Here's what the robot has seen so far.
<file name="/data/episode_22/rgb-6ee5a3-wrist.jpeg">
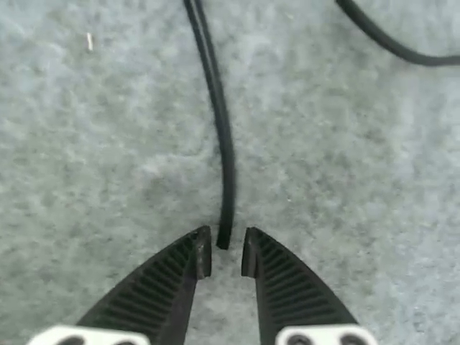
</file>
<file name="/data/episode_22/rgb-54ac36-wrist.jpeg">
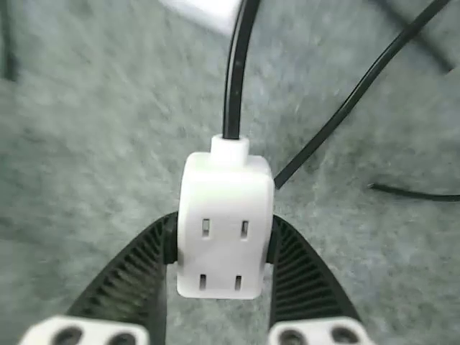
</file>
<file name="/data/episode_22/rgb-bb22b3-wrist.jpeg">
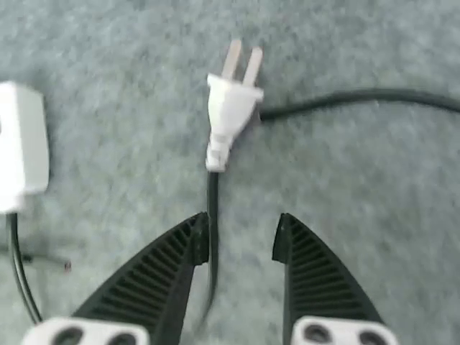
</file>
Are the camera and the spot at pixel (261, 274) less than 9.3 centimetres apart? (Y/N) N.
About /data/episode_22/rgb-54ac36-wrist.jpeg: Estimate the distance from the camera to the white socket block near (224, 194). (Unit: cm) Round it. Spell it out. Eleven centimetres.
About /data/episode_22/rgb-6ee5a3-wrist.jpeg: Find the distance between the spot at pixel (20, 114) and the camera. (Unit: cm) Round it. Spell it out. Nine centimetres.
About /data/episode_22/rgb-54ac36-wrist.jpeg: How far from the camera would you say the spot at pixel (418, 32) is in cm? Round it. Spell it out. Sixteen centimetres.
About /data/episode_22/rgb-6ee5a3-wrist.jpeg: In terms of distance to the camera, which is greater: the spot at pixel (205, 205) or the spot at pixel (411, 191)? The spot at pixel (411, 191).
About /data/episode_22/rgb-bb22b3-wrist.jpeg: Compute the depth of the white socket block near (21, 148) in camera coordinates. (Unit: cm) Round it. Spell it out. Fifteen centimetres.
